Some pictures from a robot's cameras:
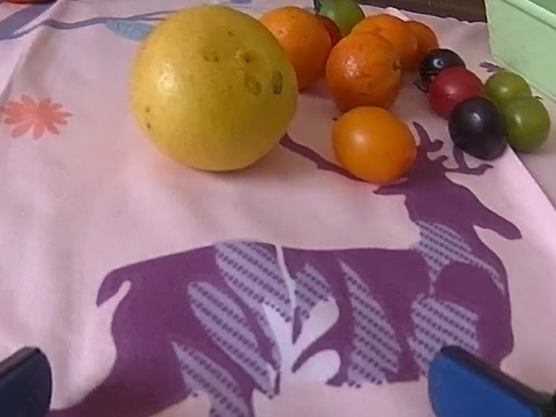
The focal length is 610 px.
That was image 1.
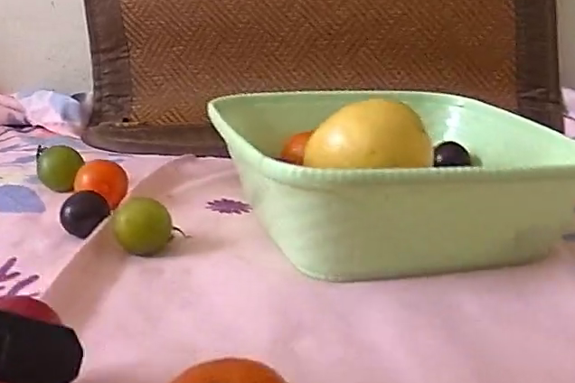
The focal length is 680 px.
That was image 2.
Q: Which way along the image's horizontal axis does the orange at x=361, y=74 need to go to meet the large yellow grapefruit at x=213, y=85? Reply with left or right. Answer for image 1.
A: Left.
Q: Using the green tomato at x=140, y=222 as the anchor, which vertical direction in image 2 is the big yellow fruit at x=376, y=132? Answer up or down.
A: Up.
